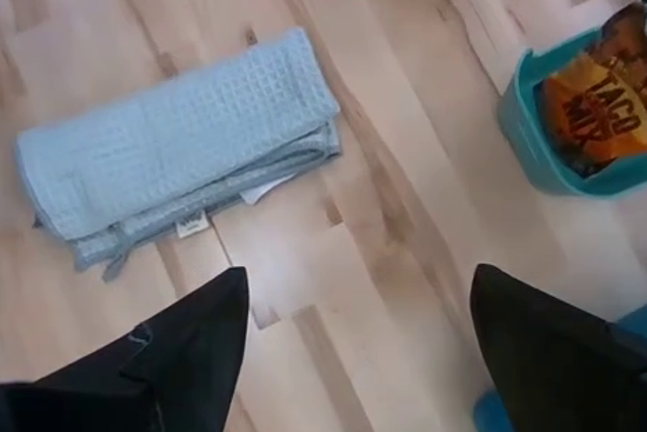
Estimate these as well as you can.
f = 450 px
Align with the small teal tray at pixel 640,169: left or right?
From what I can see, right.

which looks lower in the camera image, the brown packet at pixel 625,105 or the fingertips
In the camera image, the fingertips appear lower than the brown packet at pixel 625,105.

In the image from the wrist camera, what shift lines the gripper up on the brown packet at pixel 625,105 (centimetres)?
15.0 cm to the right and 2.6 cm up.

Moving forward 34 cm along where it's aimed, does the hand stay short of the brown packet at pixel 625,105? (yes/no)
No

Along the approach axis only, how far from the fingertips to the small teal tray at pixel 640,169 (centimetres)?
18.0 cm or so.

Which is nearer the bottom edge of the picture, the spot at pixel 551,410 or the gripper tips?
The spot at pixel 551,410 is closer to the bottom edge than the gripper tips.

